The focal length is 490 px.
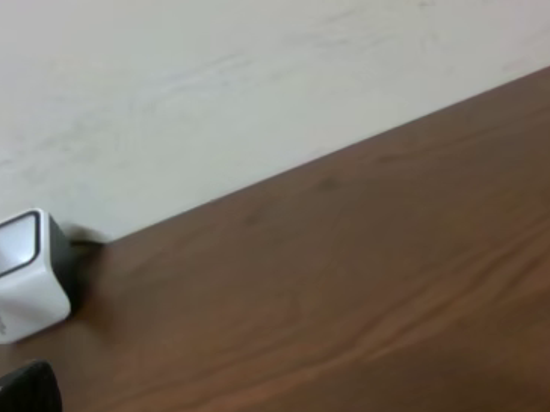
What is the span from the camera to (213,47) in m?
0.543

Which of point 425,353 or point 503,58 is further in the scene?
point 503,58

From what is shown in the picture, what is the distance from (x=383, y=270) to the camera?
14.85 inches

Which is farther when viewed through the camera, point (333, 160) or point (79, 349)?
point (333, 160)

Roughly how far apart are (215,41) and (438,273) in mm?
348

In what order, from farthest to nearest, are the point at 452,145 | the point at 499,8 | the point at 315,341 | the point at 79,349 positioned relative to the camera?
the point at 499,8 → the point at 452,145 → the point at 79,349 → the point at 315,341

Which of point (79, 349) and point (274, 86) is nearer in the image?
point (79, 349)

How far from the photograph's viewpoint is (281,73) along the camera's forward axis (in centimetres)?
56.2

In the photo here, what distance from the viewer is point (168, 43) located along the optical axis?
53.6 centimetres

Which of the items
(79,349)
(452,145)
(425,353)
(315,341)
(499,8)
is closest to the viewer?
(425,353)

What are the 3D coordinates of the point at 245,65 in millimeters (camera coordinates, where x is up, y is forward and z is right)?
(156, 554, -32)

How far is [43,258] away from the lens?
1.578 feet

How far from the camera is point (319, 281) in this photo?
39.6 cm

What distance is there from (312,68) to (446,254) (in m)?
0.291

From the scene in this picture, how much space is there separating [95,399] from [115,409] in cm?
2.8

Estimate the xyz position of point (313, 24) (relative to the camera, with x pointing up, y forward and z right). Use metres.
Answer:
(0.199, 0.545, 0.043)

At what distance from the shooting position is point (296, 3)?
21.00 inches

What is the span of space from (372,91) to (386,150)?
0.257ft

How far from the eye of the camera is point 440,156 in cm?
49.8

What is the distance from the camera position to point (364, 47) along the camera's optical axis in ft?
1.839

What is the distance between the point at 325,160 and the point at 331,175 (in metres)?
0.043

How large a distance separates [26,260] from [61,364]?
11.7 centimetres

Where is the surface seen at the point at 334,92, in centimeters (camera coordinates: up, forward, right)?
(13.2, 57.8, 7.1)
